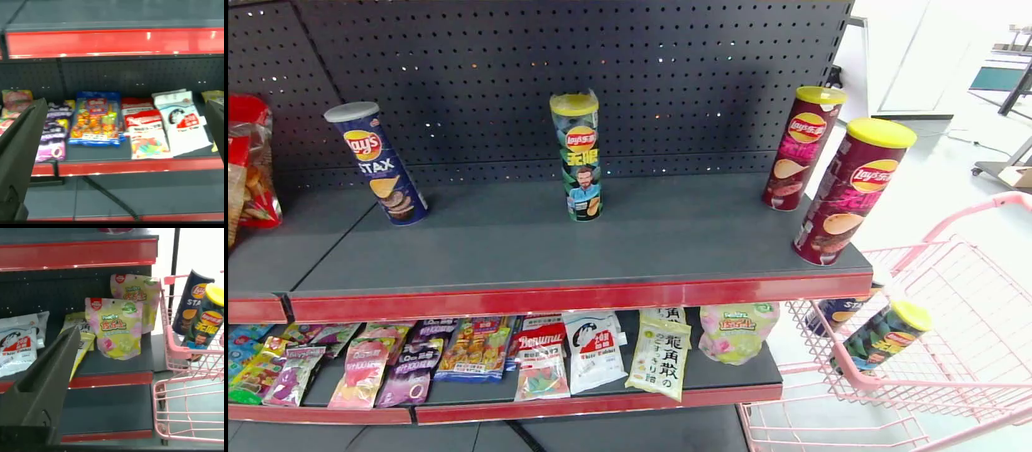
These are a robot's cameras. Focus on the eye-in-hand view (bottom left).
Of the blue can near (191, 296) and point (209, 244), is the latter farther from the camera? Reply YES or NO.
YES

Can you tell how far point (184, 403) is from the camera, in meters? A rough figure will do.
1.08 meters

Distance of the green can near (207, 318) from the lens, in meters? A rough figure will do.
0.41 meters

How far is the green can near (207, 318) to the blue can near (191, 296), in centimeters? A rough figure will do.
10 centimeters

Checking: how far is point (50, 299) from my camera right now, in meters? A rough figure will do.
0.80 meters

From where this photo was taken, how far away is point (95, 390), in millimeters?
1038 millimeters

